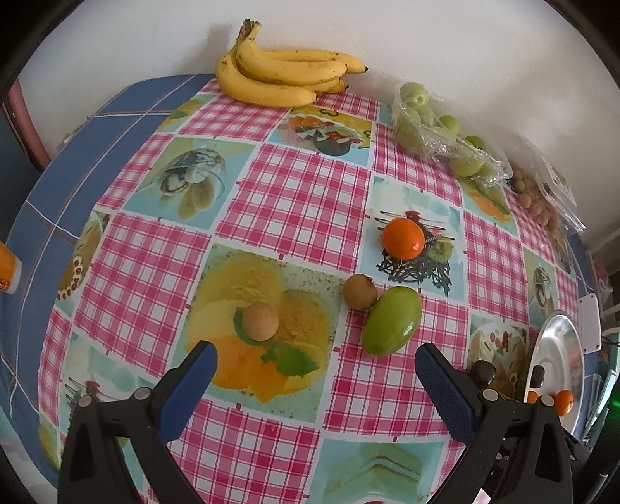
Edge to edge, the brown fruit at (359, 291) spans 1.0 inches.
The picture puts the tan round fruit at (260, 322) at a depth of 5.9 inches.
